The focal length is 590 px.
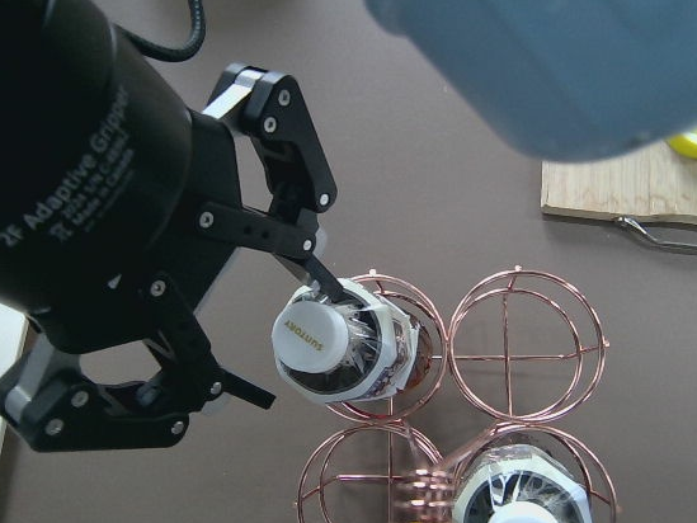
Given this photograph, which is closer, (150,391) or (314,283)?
(150,391)

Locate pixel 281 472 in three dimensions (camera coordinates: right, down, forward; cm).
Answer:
(-5.1, 16.0, 44.4)

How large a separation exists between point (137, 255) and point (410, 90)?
417mm

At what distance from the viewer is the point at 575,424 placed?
0.444 m

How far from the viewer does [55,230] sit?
13.9 cm

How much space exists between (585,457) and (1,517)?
0.441 meters

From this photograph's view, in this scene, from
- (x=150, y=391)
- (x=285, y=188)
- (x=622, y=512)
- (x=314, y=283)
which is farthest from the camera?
(x=622, y=512)

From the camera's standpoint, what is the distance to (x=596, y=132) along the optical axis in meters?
0.137

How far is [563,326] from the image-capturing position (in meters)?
0.467

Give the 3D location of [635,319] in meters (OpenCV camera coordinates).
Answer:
(0.230, 0.046, 0.466)

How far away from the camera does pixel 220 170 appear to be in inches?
7.51

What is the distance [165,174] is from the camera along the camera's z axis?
0.158m

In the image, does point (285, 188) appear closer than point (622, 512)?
Yes

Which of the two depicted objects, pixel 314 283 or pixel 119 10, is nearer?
pixel 314 283

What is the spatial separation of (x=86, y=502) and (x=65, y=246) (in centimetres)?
37.5

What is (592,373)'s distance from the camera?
454mm

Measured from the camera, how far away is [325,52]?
551 mm

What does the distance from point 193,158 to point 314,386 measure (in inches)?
7.02

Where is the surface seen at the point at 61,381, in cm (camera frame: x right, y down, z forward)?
(-8.7, 3.7, 18.2)

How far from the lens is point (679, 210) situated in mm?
474

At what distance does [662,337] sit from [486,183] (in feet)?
0.615

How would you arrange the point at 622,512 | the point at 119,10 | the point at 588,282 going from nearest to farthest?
the point at 622,512 → the point at 588,282 → the point at 119,10
